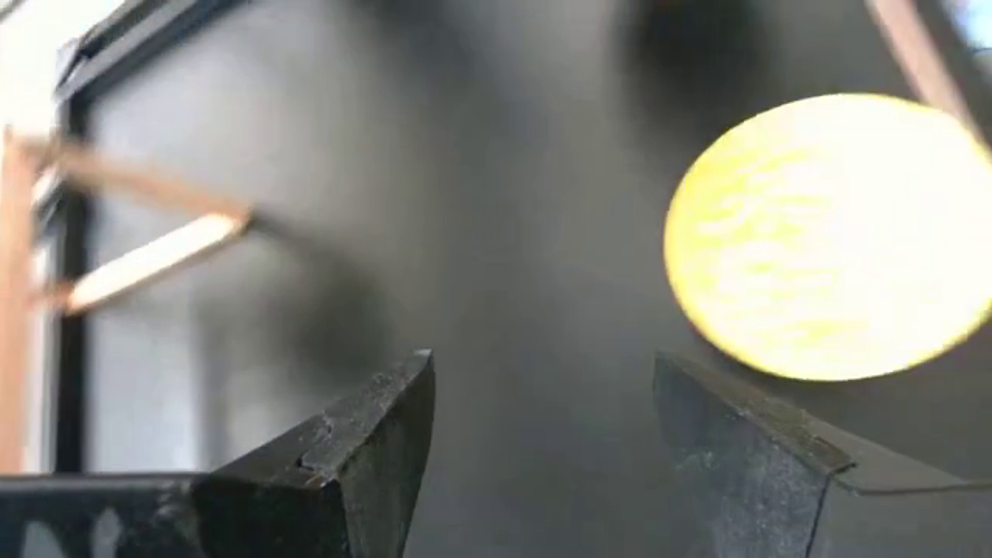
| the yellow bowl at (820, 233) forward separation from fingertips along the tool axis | 14.5 centimeters |
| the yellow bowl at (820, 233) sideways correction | Right by 14.8 centimeters |
